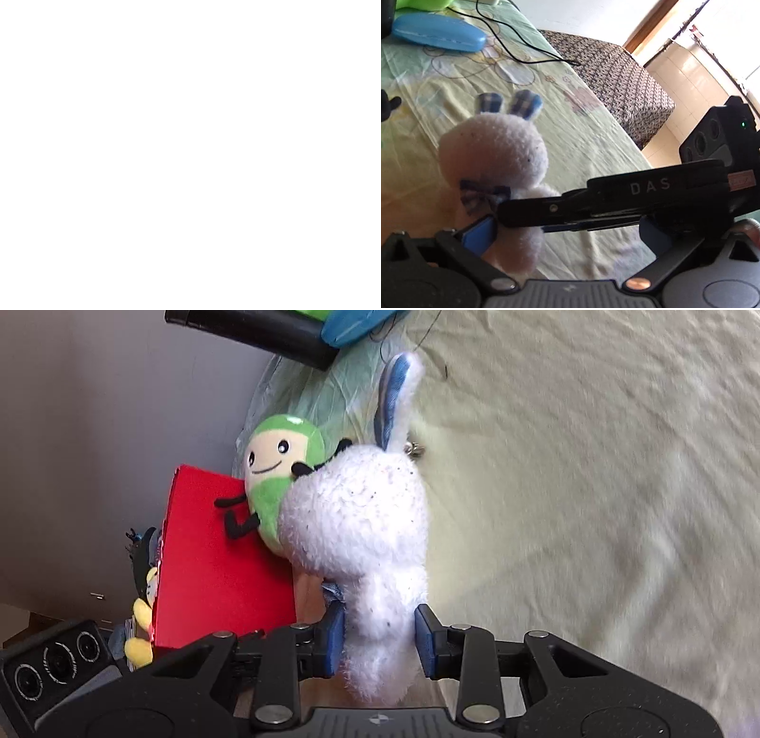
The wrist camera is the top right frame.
Roughly how much farther back than the surface at (572, 78) is the surface at (712, 48)? Tell me briefly. Roughly 1.398 metres farther from the camera.
Roughly how much farther back than the blue case at (437, 32) is the surface at (750, 92)? Tell me briefly. Roughly 1.485 metres farther from the camera.
Roughly how much farther back than the surface at (489, 223) is the surface at (743, 16)? Tell me briefly. Roughly 1.097 metres farther from the camera.
Roughly how much farther back than the surface at (575, 203) is the surface at (684, 96)? Tell me briefly. Roughly 2.150 metres farther from the camera.
Estimate the real-world distance between the blue case at (437, 32) and the surface at (489, 223). Tell me briefly. Approximately 0.281 metres.
